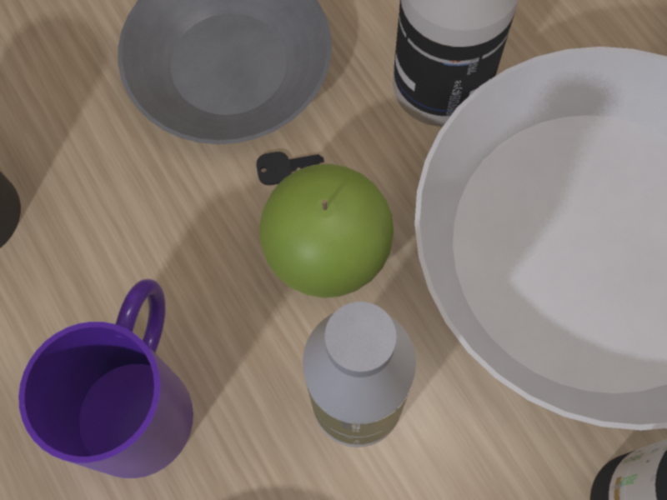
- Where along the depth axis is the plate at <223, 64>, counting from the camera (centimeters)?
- 60.2 cm
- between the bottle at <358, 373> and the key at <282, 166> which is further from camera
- the key
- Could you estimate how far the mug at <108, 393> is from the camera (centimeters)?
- 53.0 cm
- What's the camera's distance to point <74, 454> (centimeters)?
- 47.0 cm
